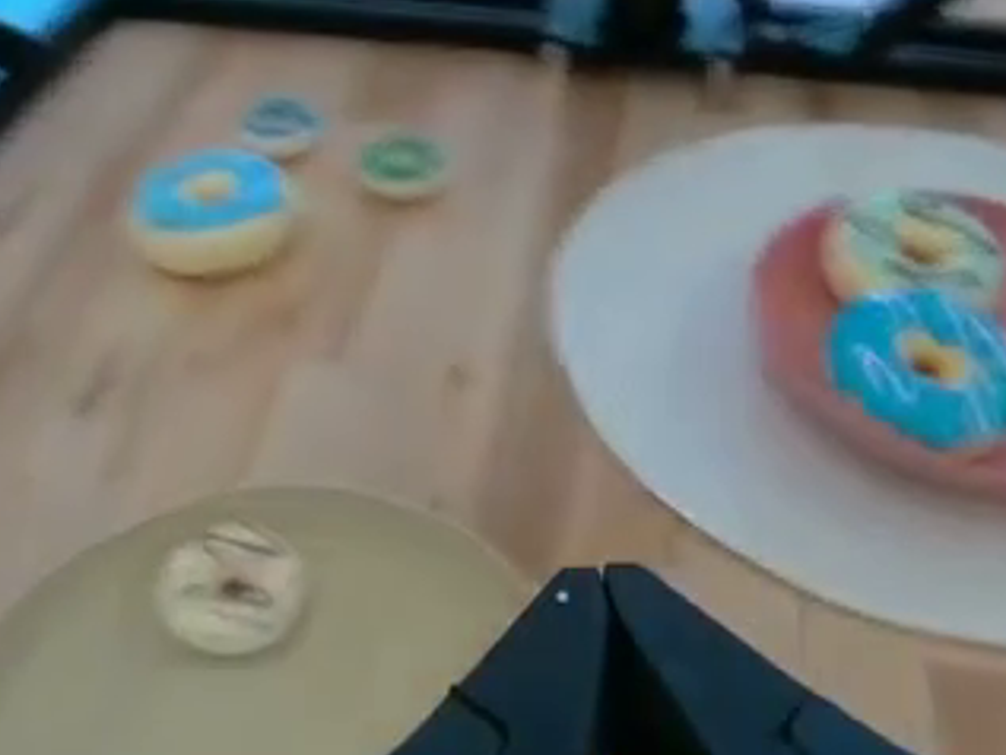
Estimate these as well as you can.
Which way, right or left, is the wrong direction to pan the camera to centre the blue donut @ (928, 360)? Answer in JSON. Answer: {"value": "left"}
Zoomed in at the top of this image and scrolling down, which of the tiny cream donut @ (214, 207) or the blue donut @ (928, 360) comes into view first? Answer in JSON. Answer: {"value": "the tiny cream donut"}
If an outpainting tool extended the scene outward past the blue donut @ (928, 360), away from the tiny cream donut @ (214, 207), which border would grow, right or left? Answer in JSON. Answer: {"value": "right"}
